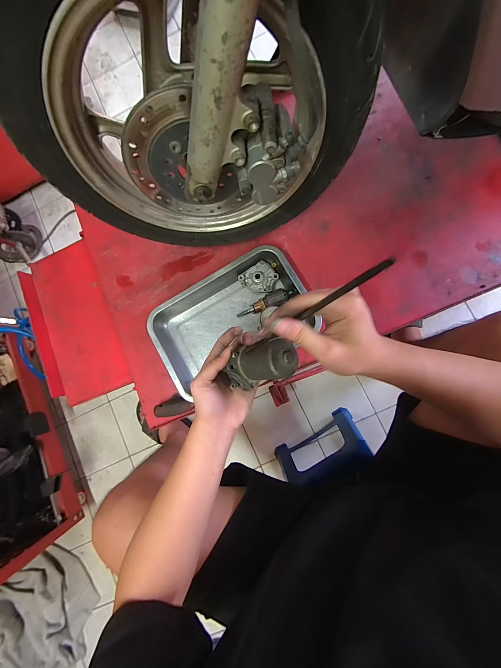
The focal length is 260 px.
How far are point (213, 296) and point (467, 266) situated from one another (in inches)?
19.96

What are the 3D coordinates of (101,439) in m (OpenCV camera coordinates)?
(-0.520, 0.370, 0.919)

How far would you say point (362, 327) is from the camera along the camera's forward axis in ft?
0.817

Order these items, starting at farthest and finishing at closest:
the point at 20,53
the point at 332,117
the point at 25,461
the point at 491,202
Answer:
the point at 25,461 > the point at 491,202 > the point at 332,117 > the point at 20,53

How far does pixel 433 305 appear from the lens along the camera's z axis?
1.683 feet

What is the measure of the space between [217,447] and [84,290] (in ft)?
1.678

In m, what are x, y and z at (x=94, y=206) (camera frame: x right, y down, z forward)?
(-0.248, -0.203, 0.418)

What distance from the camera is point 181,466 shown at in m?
0.338

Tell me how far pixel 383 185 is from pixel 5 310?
133.5 cm

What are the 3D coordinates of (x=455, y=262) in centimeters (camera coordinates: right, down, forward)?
(40.1, -14.1, 51.5)

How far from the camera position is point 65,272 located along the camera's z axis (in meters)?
0.635

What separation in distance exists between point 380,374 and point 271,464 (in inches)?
26.91

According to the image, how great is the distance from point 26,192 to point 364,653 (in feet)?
5.027

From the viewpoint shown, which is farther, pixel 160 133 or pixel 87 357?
pixel 87 357

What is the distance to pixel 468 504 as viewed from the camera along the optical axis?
0.332 meters

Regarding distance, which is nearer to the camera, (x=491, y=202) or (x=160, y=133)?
(x=160, y=133)

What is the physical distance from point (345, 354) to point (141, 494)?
367 mm

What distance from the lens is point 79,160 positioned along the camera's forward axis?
345 mm

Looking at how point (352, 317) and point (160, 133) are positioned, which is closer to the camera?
point (352, 317)

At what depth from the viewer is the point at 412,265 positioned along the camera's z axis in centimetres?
52.8

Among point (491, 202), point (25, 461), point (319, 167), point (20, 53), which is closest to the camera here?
point (20, 53)

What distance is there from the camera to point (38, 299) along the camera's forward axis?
2.097ft

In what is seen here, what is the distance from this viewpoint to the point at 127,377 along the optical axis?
1.929 feet
